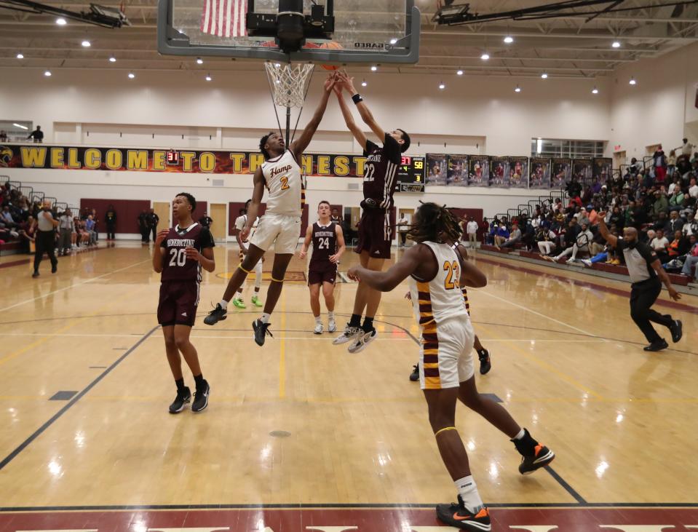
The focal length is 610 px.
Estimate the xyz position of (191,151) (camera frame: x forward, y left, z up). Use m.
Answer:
(32.72, 8.44, 6.11)

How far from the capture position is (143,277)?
16.6 metres

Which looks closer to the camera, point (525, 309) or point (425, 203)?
point (425, 203)

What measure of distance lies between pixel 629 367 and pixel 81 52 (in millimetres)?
32698

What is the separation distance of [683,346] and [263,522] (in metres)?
7.64

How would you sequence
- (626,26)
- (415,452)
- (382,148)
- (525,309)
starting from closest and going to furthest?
(415,452), (382,148), (525,309), (626,26)

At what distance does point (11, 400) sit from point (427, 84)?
3109 centimetres

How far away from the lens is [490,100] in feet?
111

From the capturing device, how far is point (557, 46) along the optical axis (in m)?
27.3

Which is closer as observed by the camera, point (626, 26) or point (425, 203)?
point (425, 203)

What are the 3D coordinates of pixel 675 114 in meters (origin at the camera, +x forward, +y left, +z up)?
(27.92, -14.90, 6.90)

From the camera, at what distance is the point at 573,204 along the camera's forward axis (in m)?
27.3

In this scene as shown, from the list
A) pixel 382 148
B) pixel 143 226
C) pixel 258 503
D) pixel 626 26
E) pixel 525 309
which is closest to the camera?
pixel 258 503

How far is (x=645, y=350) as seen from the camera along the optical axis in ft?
28.2

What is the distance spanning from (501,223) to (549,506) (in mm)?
28223

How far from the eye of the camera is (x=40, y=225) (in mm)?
15273

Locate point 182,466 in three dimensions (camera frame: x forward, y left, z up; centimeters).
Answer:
(432, 118, -142)

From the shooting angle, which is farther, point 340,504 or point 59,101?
point 59,101

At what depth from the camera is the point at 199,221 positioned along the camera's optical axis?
5898mm

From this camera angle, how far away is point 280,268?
19.0 feet

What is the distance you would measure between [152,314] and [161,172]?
23.5m

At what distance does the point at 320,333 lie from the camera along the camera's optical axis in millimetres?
9508

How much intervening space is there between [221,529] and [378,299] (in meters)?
2.76
